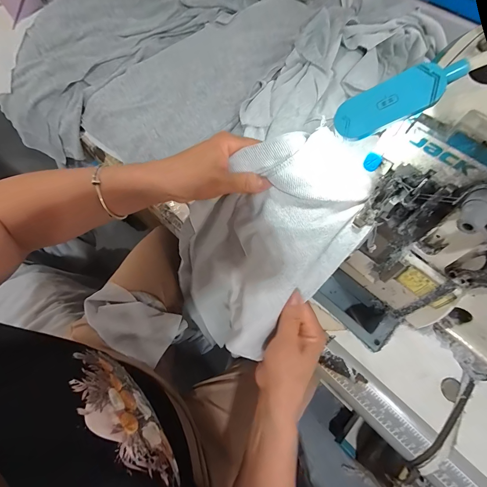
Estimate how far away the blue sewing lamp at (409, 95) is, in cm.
21.7
